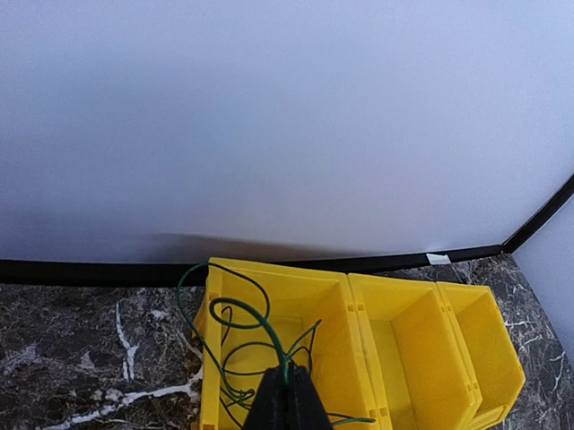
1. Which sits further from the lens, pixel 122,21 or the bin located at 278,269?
bin located at 278,269
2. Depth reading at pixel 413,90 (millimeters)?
227
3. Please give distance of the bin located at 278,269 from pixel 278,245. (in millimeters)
104
